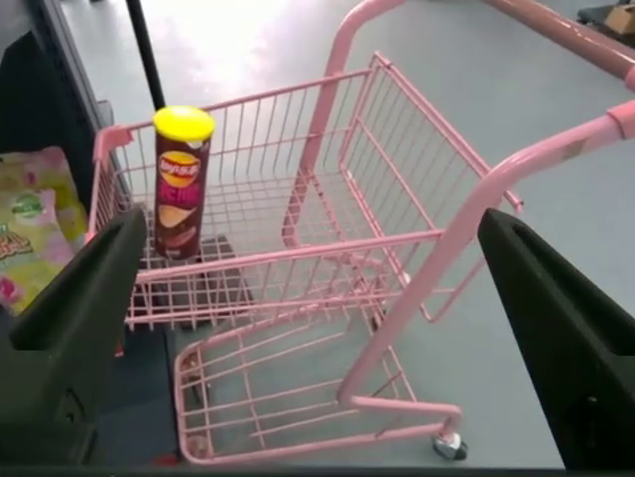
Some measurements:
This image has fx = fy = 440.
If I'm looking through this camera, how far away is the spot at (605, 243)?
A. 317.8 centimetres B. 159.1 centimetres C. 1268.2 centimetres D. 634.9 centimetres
B
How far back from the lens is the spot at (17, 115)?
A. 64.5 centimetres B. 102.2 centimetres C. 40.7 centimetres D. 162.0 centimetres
A
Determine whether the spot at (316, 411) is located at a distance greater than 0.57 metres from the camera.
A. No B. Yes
B
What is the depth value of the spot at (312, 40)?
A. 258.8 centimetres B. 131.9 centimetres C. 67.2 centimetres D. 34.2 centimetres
A
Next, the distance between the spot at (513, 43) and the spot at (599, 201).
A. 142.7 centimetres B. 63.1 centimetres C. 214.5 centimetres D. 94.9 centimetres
A
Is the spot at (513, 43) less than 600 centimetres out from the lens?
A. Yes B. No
A
